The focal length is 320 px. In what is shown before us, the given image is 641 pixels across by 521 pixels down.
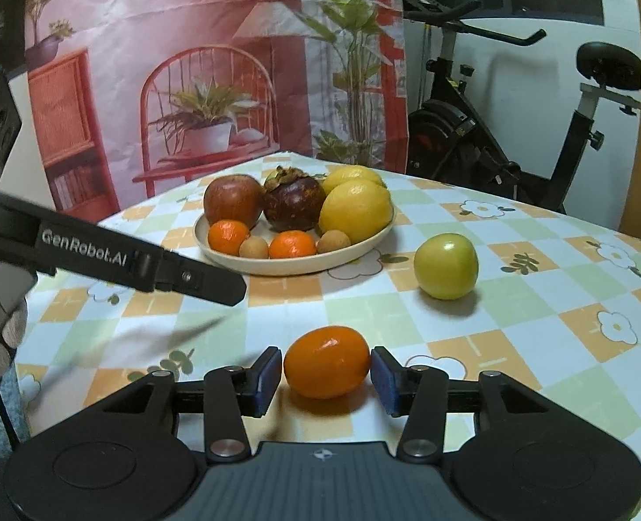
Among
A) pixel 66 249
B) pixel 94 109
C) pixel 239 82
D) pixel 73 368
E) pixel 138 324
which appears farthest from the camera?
pixel 239 82

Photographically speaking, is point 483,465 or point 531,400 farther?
point 531,400

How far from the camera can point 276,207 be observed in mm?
281

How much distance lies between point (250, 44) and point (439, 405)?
0.993 m

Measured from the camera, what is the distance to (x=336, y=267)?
0.266 m

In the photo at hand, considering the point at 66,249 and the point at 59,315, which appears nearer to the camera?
the point at 66,249

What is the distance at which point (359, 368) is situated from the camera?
13.3 cm

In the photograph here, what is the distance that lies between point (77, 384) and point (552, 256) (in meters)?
0.403

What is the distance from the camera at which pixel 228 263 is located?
0.248 metres

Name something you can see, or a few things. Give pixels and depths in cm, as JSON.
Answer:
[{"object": "red printed backdrop", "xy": [194, 72], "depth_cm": 75.2}, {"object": "loose orange fruit", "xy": [326, 362], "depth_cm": 12.8}]

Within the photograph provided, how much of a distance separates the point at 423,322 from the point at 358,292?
0.177 ft

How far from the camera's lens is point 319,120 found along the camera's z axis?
3.231 ft

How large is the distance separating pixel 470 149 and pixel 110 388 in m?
1.167

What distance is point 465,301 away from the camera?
215 millimetres

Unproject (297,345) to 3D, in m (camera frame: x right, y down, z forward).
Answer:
(-0.010, 0.036, 0.138)

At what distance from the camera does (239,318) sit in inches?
8.54

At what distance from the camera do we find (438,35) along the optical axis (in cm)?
121.7

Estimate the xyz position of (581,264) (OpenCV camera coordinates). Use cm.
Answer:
(24.8, 0.1, 23.9)
